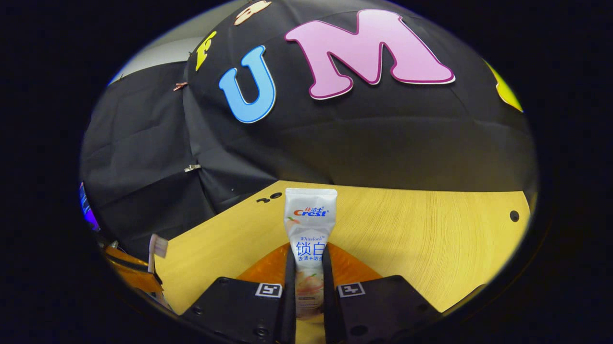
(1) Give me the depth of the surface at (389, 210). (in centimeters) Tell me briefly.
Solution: The surface at (389, 210) lies at roughly 31.3 cm from the camera.
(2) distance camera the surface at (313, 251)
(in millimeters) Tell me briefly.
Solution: Measured from the camera, the surface at (313, 251) is 113 mm away.
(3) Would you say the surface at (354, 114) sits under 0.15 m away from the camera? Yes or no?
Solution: no
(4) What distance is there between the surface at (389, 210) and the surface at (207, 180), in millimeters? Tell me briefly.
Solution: The straight-line distance between the surface at (389, 210) and the surface at (207, 180) is 977 mm.
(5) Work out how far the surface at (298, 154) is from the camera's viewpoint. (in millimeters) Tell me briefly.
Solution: Relative to the camera, the surface at (298, 154) sits at a depth of 514 mm.
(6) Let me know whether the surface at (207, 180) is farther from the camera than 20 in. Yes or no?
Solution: yes
